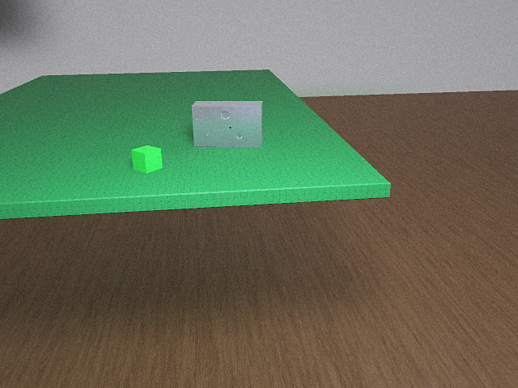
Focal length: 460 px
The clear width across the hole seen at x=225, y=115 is 0.02 m.
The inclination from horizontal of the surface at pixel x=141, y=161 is 90°.
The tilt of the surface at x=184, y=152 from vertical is 90°.
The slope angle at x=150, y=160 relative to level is 90°.
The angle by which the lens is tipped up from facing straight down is 68°.
